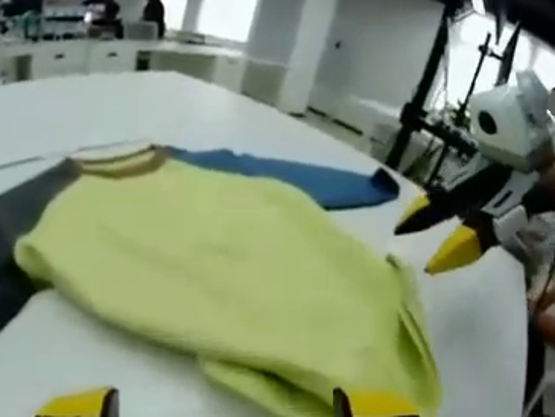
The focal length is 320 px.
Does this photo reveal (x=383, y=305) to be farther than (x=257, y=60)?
No

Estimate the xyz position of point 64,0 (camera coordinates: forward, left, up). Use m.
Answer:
(3.617, 3.191, 3.617)

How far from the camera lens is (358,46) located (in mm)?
4390

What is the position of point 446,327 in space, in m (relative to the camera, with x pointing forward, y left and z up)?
(0.267, -0.168, -0.106)

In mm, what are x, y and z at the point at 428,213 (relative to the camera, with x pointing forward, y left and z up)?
(281, -142, -1)

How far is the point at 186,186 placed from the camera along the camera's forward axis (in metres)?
0.333

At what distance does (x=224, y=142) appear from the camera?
501 mm

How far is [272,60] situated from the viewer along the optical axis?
4.114 meters

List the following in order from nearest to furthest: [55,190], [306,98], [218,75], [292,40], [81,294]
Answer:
[81,294], [55,190], [218,75], [292,40], [306,98]

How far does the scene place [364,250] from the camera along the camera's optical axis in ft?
1.094

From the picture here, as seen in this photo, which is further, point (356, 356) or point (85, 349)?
point (356, 356)

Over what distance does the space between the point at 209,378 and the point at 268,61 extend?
390.5cm

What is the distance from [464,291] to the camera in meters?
0.339

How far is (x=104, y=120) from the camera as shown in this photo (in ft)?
1.528

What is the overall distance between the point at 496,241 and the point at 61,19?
5.749m

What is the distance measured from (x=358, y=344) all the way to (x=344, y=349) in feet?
0.048

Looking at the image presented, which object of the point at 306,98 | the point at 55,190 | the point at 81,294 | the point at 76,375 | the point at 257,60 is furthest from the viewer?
the point at 306,98

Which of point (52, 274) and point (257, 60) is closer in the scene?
point (52, 274)

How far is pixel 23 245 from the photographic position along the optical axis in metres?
0.165

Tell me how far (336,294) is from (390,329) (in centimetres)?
5.4

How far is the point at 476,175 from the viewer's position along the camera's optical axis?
0.267 metres

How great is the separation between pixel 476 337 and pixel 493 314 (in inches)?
3.03

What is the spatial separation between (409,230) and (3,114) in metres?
0.658
